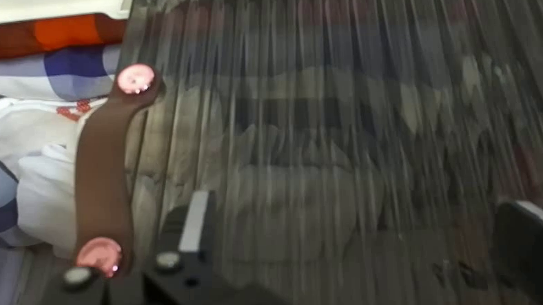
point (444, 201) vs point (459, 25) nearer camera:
Point (444, 201).
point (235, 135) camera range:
7.7 inches.
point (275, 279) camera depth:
6.6 inches.
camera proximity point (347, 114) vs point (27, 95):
Point (347, 114).
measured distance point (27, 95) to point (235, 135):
7.9 inches.
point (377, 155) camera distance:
7.3 inches.
